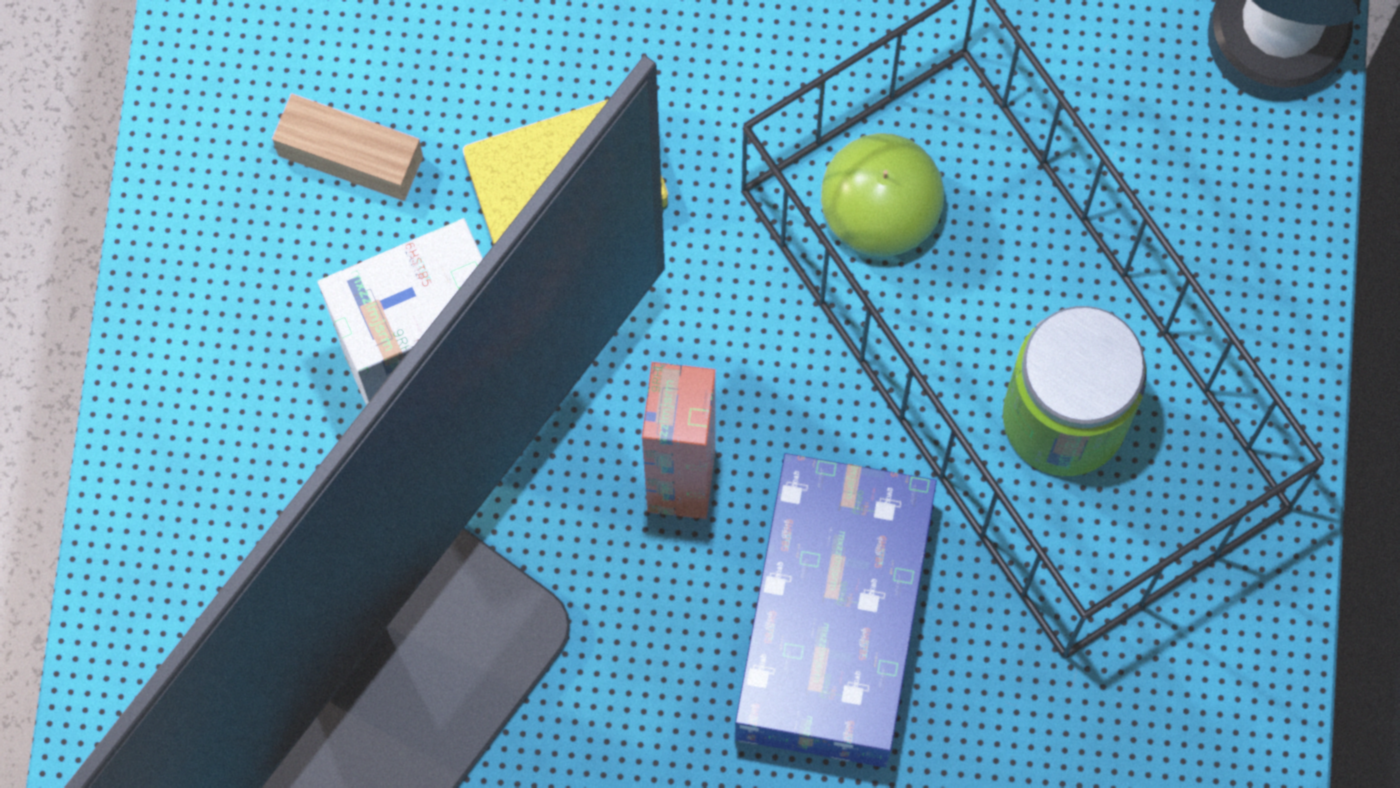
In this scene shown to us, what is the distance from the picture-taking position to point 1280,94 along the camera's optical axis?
236.0cm

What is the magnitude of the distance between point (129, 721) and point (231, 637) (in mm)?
84

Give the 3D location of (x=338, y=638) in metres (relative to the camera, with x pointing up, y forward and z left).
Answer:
(-0.140, 2.100, 0.207)

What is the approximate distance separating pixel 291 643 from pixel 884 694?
0.398m

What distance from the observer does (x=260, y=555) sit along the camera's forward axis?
1.832 metres

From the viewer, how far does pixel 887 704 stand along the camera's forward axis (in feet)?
7.256

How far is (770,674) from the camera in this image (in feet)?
7.272

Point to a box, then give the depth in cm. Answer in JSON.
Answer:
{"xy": [835, 610], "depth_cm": 222.6}

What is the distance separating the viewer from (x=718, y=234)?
7.727 ft

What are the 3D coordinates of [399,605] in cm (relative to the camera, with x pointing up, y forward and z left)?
(-12.6, 219.1, 17.9)

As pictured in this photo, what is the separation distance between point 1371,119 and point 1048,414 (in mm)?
849

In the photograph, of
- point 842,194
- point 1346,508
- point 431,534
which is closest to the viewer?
point 431,534

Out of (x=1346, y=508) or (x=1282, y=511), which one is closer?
(x=1282, y=511)

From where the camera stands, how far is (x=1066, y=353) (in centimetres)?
220.0

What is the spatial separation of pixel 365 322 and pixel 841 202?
0.326 metres

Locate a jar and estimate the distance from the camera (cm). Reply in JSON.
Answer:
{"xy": [1074, 390], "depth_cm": 219.4}

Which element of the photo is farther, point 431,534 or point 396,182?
point 396,182

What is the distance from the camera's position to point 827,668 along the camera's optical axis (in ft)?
7.275

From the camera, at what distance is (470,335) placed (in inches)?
75.40
